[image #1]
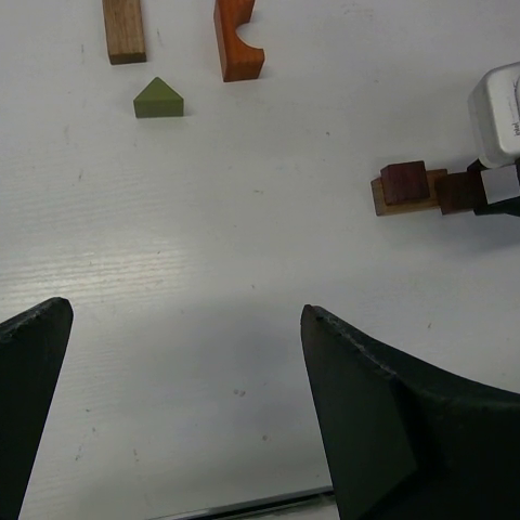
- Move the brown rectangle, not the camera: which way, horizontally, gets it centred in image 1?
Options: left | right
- right
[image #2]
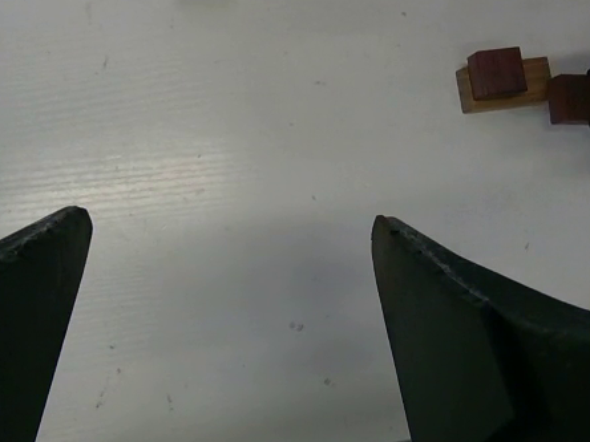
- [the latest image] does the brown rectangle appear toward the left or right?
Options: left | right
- right
